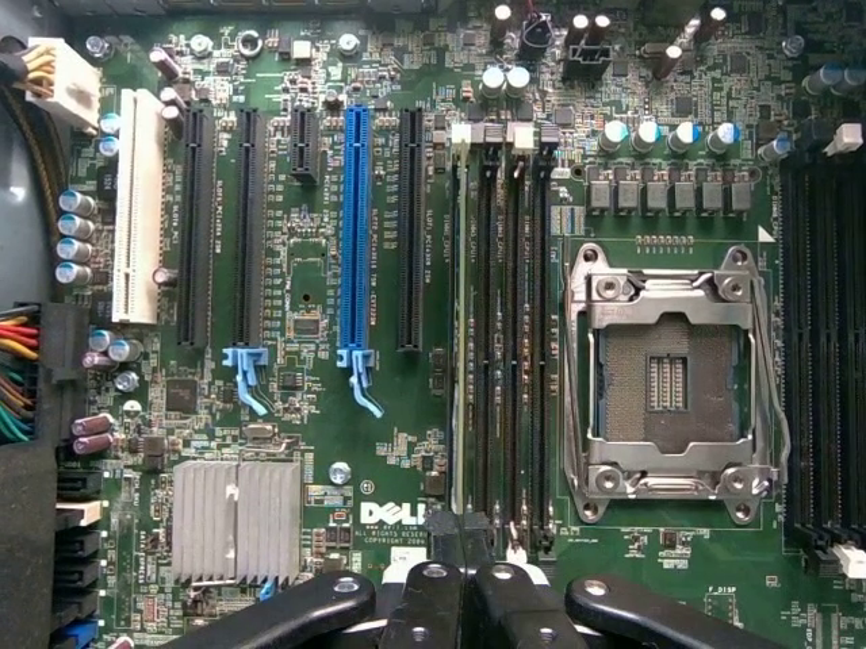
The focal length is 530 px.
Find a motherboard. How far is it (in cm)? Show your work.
Position in the image: (307, 294)
Edge pixels: (91, 324), (805, 324)
Apparent span = 805 - 91 = 714 px
True span ≈ 27.0 cm
Depth = focal length * true span / apparent span = 530 * 27.0 / 714 = 20.0 cm
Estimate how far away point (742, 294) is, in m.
0.20
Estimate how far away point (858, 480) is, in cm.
19.3
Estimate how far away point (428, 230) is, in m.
0.20
